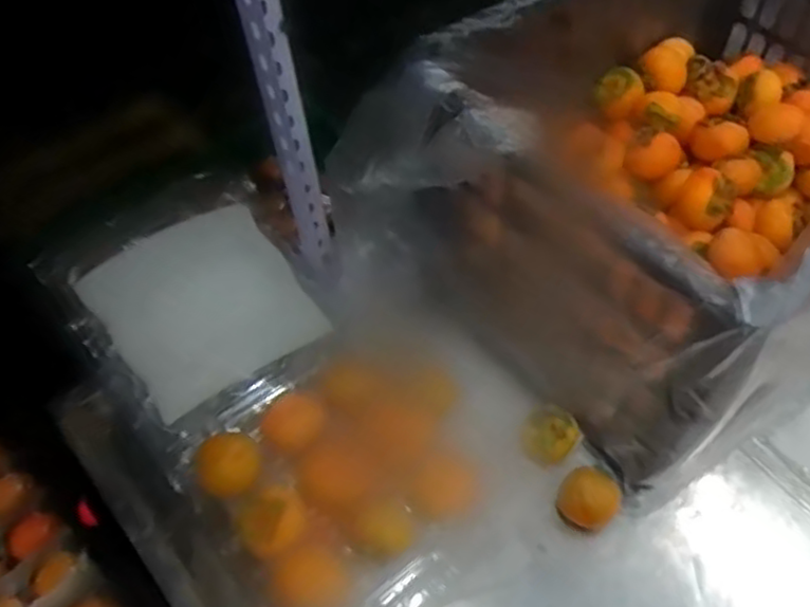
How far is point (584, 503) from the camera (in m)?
0.65
